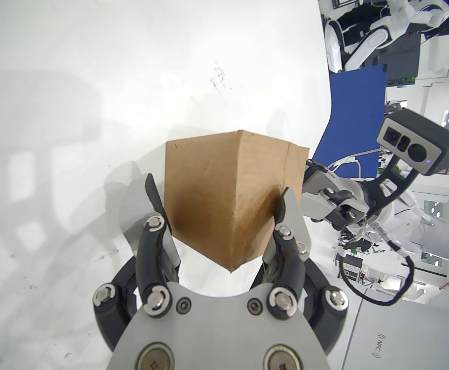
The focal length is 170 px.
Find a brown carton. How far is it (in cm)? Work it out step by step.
Location: (225, 196)
Endpoints: (217, 263), (240, 130)
Size in pixels = sqrt((240 - 217)^2 + (263 - 130)^2) = 135 px
True size: about 8.2 cm
Depth = focal length * true size / size in pixels = 170 * 8.2 / 135 = 10.3 cm
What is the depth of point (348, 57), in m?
1.754
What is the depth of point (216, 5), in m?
0.156
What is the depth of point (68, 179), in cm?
9.9
